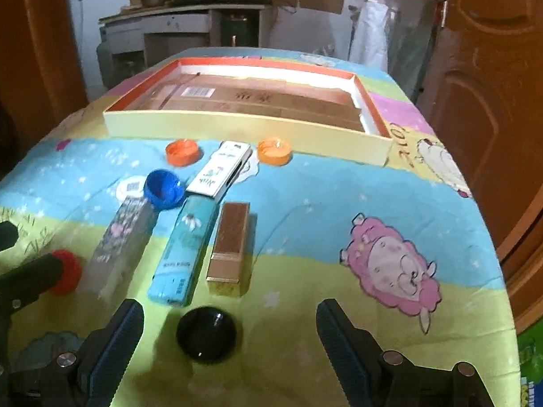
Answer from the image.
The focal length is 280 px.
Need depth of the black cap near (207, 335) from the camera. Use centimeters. Roughly 12.6 cm.
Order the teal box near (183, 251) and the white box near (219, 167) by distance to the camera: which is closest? Looks like the teal box.
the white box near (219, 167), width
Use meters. Best guess: 0.028 m.
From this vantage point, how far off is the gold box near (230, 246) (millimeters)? About 156 mm from the camera.
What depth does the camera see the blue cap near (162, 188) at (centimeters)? Looks like 20.2 cm.
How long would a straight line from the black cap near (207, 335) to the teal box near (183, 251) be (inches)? It's about 2.2 in.
